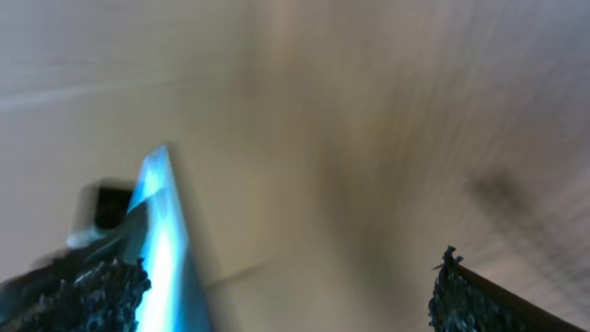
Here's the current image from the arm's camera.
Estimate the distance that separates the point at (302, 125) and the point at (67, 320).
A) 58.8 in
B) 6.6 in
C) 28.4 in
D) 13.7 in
D) 13.7 in
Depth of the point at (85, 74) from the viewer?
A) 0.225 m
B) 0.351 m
B) 0.351 m
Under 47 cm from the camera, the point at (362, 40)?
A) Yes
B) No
A) Yes
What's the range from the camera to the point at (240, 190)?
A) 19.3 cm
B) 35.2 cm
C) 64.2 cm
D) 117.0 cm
C) 64.2 cm
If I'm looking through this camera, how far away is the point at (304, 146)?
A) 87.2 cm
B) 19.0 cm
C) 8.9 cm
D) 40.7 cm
D) 40.7 cm
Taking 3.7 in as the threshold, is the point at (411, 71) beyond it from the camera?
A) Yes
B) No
A) Yes
